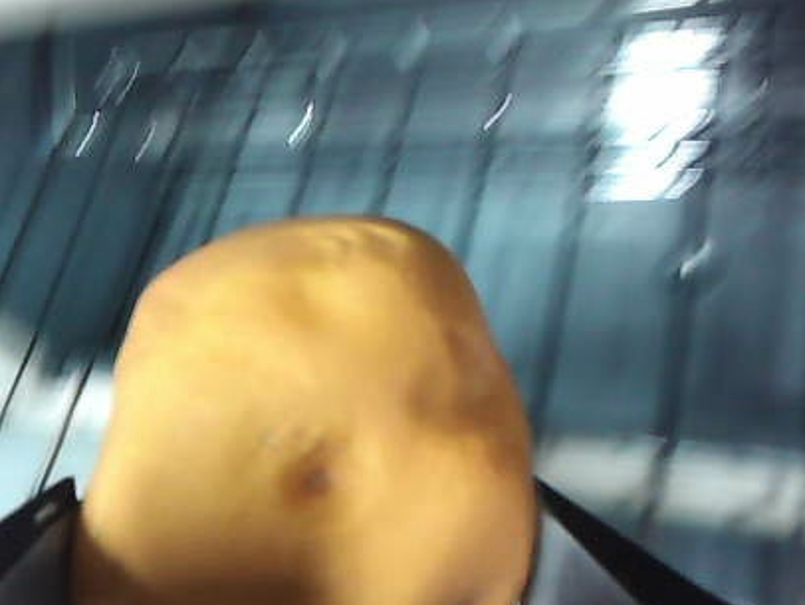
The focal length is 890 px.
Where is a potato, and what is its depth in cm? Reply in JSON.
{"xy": [304, 512], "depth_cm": 9.9}
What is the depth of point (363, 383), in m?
0.101
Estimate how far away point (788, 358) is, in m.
0.210
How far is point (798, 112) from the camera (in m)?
0.230
